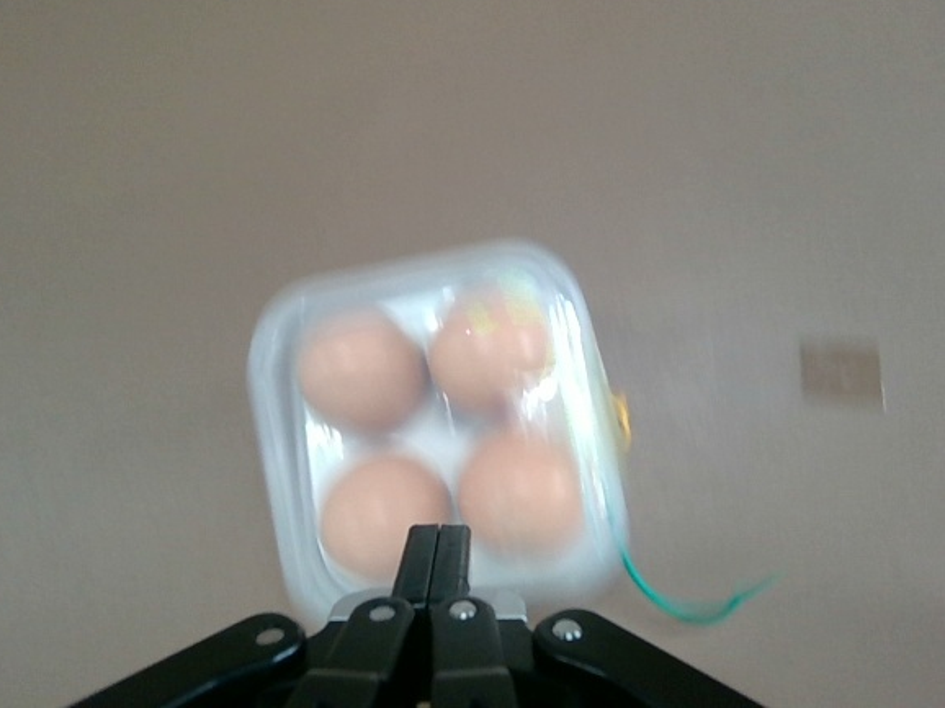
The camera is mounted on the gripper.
What gripper opening do I need for the orange-brown egg at x=519, y=496, in m? Round it. roughly 0.04 meters
